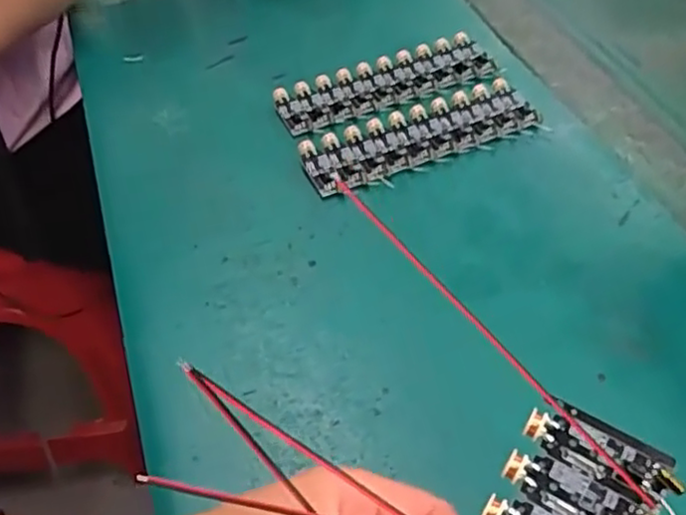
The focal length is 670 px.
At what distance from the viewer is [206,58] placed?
0.505 meters

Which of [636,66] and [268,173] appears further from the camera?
[636,66]

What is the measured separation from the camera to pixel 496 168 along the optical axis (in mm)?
417

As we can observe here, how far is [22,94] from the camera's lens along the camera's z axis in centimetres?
59.3

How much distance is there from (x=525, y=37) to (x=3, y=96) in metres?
0.443

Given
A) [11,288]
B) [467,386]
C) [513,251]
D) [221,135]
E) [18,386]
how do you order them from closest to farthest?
[467,386] < [513,251] < [221,135] < [11,288] < [18,386]

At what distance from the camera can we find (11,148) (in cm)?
63.2

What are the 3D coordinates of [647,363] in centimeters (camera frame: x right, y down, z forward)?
(14.4, 5.0, 31.8)

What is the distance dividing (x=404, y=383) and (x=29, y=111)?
0.471 m

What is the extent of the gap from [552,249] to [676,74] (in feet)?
0.755

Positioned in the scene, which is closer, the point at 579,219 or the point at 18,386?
the point at 579,219

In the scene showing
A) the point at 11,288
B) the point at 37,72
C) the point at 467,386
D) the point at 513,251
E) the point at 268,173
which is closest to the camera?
the point at 467,386

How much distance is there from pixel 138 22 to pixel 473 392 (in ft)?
1.394

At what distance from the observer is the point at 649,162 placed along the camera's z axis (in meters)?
0.421

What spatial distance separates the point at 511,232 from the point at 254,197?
153mm

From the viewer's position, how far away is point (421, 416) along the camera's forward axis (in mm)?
305

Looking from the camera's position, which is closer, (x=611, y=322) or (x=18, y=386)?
(x=611, y=322)

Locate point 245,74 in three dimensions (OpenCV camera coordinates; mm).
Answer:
(-71, -133, 495)

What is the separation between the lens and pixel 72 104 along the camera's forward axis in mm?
700

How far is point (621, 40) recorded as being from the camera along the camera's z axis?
52.5 centimetres

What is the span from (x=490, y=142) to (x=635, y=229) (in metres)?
0.104

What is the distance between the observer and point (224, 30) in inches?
20.90

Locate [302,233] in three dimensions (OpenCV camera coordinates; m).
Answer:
(-0.023, -0.014, 0.384)
